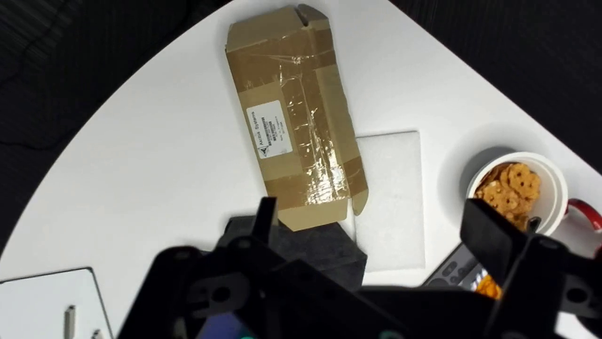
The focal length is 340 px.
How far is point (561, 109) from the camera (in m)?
1.346
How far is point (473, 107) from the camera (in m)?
0.550
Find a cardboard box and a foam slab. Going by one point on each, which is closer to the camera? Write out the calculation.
Cardboard box: at (279, 46), depth ≈ 47.0 cm
Foam slab: at (389, 222), depth ≈ 57.2 cm
Comparison: 47.0 < 57.2
Answer: cardboard box
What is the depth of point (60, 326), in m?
0.599
